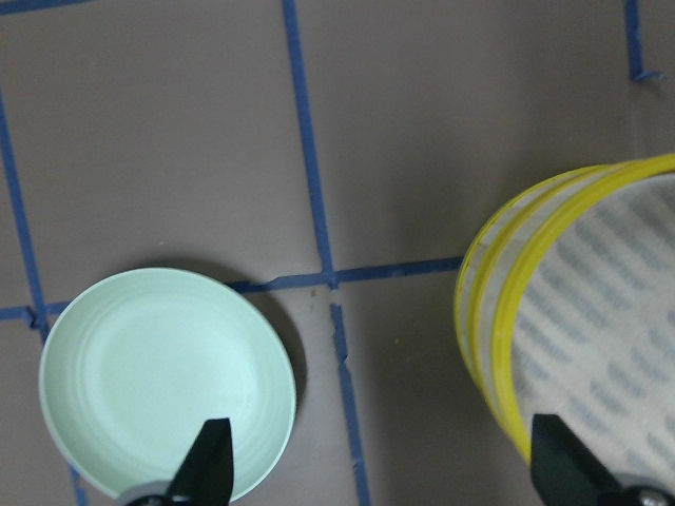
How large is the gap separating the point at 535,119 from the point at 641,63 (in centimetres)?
8.6

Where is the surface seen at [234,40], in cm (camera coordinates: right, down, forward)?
(-8.2, -16.6, 37.8)

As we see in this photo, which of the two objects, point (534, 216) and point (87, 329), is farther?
point (87, 329)

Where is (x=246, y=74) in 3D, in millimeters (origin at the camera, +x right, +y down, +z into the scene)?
(-73, -140, 380)

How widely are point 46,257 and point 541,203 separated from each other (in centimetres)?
38.0

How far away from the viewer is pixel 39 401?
16.30 inches

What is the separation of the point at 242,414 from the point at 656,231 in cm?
32.3

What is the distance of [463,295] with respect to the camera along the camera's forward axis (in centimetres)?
34.3

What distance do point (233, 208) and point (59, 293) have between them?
0.163m

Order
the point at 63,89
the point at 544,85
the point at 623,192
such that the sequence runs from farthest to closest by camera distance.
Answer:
1. the point at 63,89
2. the point at 544,85
3. the point at 623,192

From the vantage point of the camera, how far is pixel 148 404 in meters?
0.403

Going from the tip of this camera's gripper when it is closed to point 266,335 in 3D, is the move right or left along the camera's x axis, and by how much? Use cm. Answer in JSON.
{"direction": "left", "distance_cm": 6.9}

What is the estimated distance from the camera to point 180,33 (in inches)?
14.98

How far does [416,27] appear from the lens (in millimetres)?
368

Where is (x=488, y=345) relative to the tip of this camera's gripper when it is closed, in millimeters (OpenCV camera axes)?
(75, -4, 127)

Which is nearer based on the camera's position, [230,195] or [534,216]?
[534,216]

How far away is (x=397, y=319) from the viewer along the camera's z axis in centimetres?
38.7

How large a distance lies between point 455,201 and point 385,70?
0.372ft

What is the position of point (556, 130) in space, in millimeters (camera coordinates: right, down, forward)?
(162, -94, 367)

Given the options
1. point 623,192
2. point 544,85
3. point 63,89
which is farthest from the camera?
point 63,89

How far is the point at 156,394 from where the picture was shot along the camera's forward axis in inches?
15.83

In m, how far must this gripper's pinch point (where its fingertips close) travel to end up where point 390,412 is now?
0.247

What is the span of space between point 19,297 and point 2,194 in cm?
8.6

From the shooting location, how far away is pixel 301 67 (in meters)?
0.376

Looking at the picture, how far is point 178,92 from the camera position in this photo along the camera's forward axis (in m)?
0.384

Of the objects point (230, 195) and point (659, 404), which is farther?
point (230, 195)

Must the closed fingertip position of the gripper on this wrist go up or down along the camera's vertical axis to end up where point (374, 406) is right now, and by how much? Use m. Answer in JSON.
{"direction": "down", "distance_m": 0.065}
